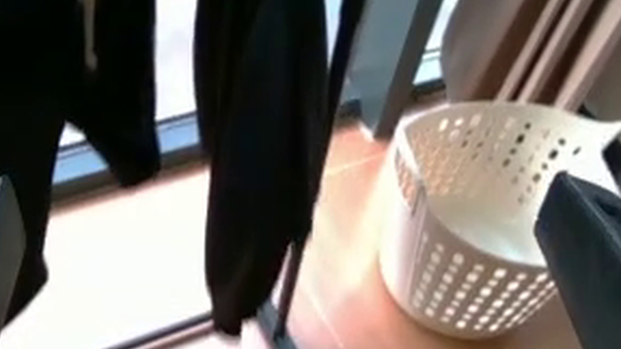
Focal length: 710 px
Question: Depth-wise, the surface at 428,3 or the surface at 527,74: which comes first?
(1) the surface at 527,74
(2) the surface at 428,3
Answer: 2

Question: What's the range from the camera to the surface at 309,317?
(1) 9.71 m
(2) 2.68 m
(3) 5.10 m
(4) 1.41 m
Answer: 4

Question: What depth does the camera see the surface at 171,263 at?
(1) 2.36 m
(2) 6.46 m
(3) 1.43 m
(4) 3.91 m
Answer: 3

Question: What's the depth to the surface at 410,317?
(1) 2.33 m
(2) 1.45 m
(3) 0.90 m
Answer: 2

Question: i need the depth for the surface at 136,302
(1) 8.66 m
(2) 1.36 m
(3) 4.67 m
(4) 2.52 m
Answer: 2

